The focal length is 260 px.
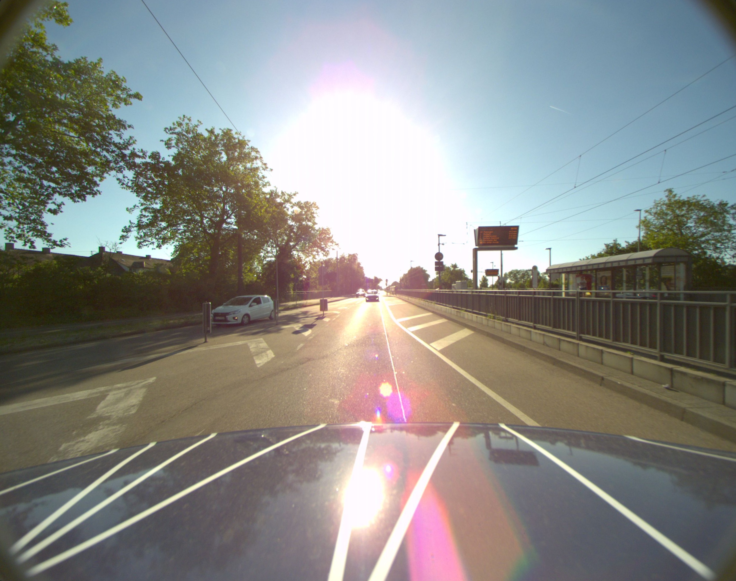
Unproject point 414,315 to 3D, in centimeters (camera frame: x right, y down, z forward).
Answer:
(271, 135, 1567)

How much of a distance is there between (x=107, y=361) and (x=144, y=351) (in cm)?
115

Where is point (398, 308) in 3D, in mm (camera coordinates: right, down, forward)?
(2482, 1257, 21836)

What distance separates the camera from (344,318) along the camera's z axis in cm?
1530

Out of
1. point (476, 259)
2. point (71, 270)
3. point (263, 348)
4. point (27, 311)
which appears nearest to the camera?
point (263, 348)

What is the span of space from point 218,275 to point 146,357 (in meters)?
17.5

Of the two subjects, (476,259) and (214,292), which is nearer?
(476,259)

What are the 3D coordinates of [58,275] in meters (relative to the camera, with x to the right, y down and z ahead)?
(-15.43, -0.92, 12.83)

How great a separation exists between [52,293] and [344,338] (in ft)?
51.9

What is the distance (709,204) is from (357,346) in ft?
126

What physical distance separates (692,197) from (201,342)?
146ft

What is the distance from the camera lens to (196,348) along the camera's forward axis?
8144mm

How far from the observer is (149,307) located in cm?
1728

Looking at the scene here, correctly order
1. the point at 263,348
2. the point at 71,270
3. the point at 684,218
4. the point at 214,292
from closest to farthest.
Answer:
the point at 263,348
the point at 71,270
the point at 214,292
the point at 684,218

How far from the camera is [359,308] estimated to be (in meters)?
22.7

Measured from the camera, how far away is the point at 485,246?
415 inches

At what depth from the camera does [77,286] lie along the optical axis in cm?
1364

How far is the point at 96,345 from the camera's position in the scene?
30.5 feet

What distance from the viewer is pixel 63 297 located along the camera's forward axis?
13.1 metres

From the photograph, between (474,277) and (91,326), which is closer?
(474,277)

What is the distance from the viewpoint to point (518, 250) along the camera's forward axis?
10.5m

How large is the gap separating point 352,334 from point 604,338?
7.00 meters

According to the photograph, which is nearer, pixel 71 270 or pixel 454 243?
pixel 71 270
